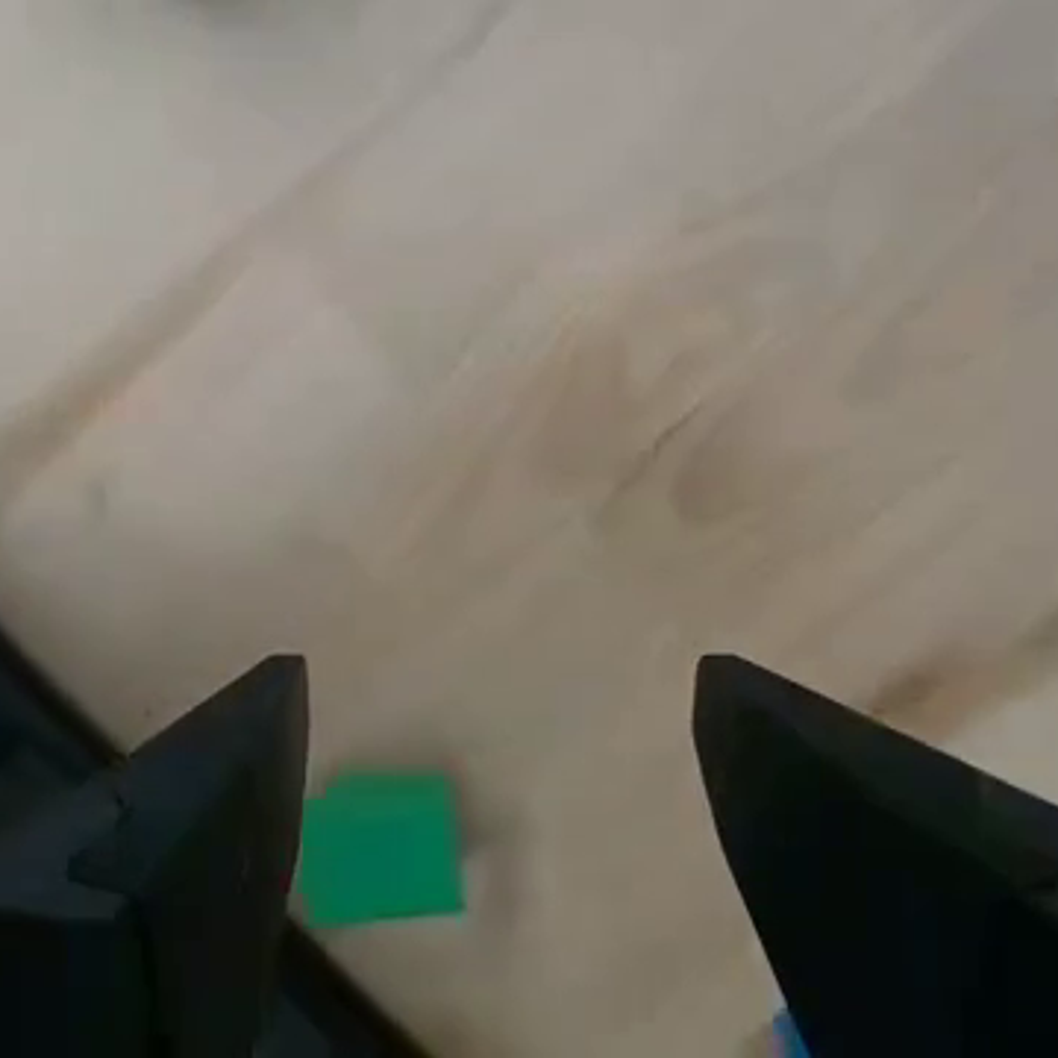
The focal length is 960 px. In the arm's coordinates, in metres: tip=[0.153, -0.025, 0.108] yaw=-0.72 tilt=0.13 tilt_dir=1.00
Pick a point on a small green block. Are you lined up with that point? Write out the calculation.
Small green block: pixel (380, 850)
Where the gripper would land: (460, 510)
Offset right in the picture ≈ -0.018 m
Offset up in the picture ≈ -0.078 m
Picture right, in the arm's axes = (cos(yaw), sin(yaw)) = (cos(-0.72), sin(-0.72)) = (0.752, -0.659)
Picture up, in the arm's axes = (-sin(yaw), cos(yaw)) = (0.659, 0.752)
Move = offset right × picture right + offset up × picture up = -0.018 × (0.752, -0.659) + (-0.078) × (0.659, 0.752) = (-0.065, -0.047) m
New position = tip + move = (0.153, -0.025) + (-0.065, -0.047) = (0.088, -0.072) m
Length of the move = √((-0.065)² + (-0.047)²) = 0.080 m
Lined up (within 0.02 m)? 0.080 ≥ 0.02, so no
